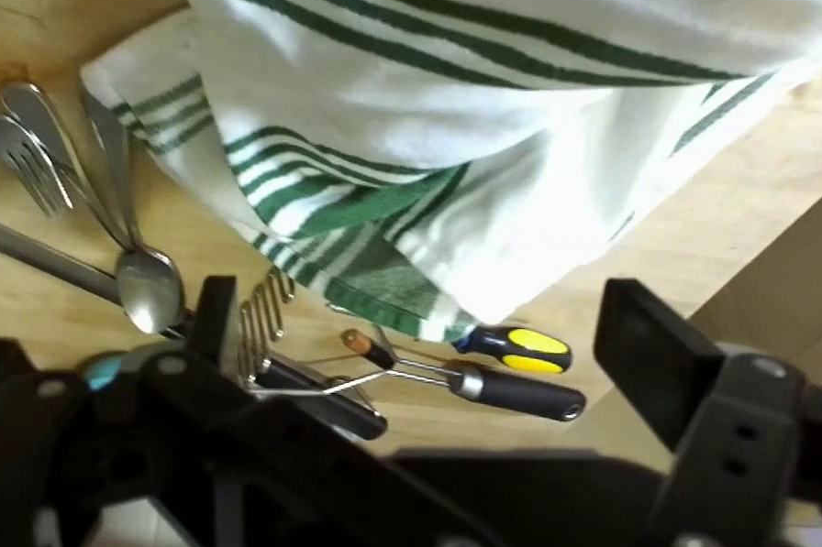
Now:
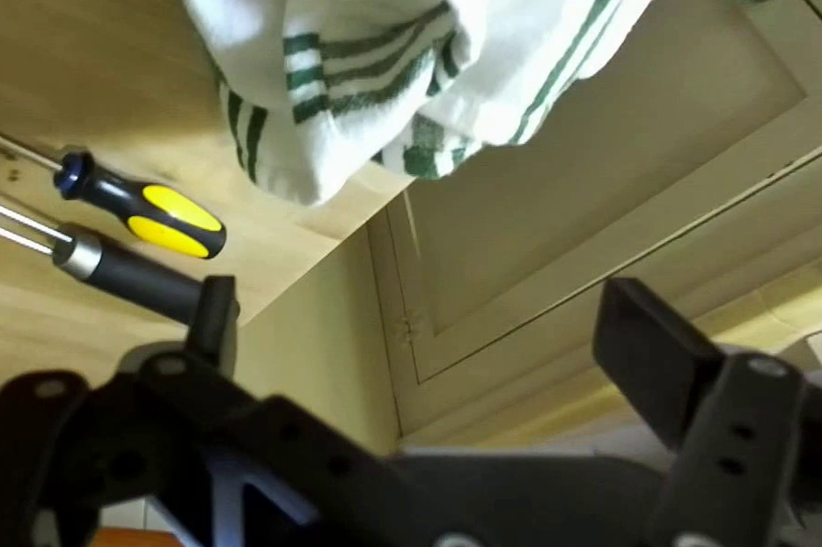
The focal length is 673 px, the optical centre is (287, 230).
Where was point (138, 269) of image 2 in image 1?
[509, 385]
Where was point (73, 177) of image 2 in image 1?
[466, 339]
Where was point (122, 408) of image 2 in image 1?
on the gripper
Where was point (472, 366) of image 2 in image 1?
out of view
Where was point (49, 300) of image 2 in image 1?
[438, 410]
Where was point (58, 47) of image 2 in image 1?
hidden
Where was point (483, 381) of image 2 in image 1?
out of view
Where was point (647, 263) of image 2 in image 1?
out of view
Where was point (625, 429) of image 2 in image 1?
out of view
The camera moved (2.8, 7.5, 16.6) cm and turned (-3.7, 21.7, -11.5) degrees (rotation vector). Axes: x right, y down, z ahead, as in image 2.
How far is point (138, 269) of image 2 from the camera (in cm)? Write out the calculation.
Match in image 1: (509, 385)
Lens distortion: small
Corrected for the turn = (509, 385) rotated by (3.7, -21.7, 11.5) degrees = (218, 348)
Parallax in x = 218 - 138 = 80 px
Pixels from centre = 218 - 287 = -69 px
Depth = (focal length * move right - pixels from centre * move ahead) / parallax = (673 * 2.8 - (-69) * 16.6) / 80 = (1884.4 - (-1145.4)) / 80 = 3029.8 / 80 = 37.9 cm
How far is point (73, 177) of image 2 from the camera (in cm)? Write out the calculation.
Match in image 1: (466, 339)
Lens distortion: small
Corrected for the turn = (466, 339) rotated by (3.7, -21.7, 11.5) degrees = (188, 300)
Parallax in y = 300 - 177 = 123 px
Pixels from centre = 300 - 230 = 70 px
Depth = (focal length * move down - pixels from centre * move ahead) / parallax = (673 * 7.5 - 70 * 16.6) / 123 = (5047.5 - 1162) / 123 = 3885.5 / 123 = 31.6 cm
